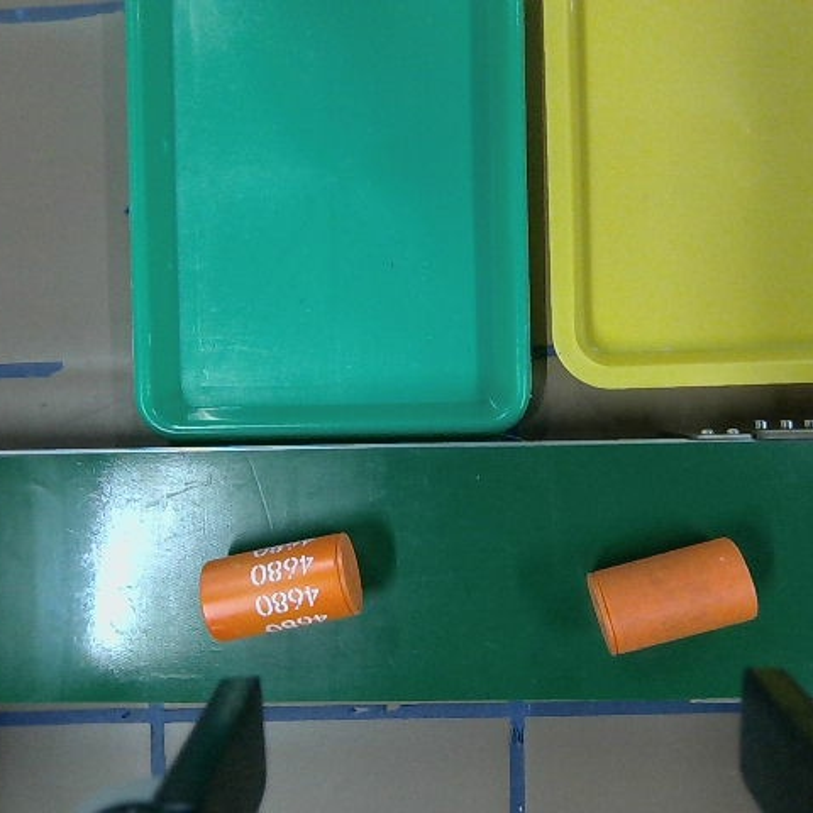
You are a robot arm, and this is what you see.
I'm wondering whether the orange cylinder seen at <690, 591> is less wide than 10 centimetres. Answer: yes
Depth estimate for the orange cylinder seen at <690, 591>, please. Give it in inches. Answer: About 17.0 inches.
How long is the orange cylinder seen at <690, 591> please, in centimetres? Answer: 8.7 centimetres, roughly.
